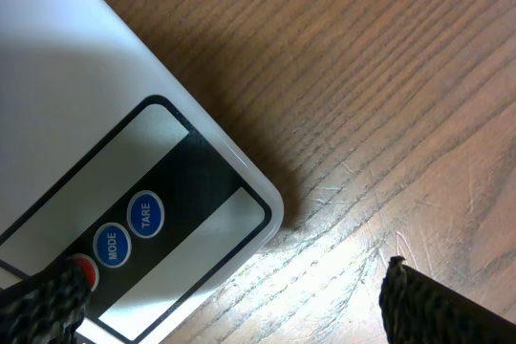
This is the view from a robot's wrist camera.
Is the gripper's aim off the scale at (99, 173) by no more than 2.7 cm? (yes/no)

No.

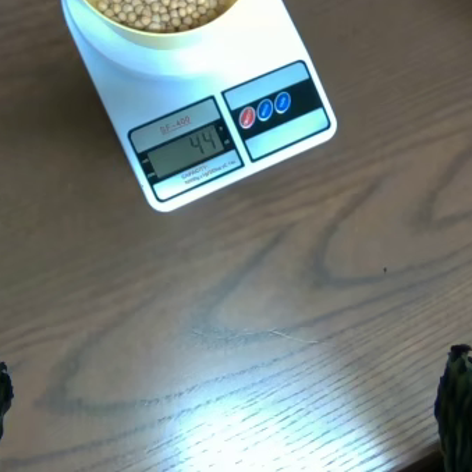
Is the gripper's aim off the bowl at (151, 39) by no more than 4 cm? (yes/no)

No.

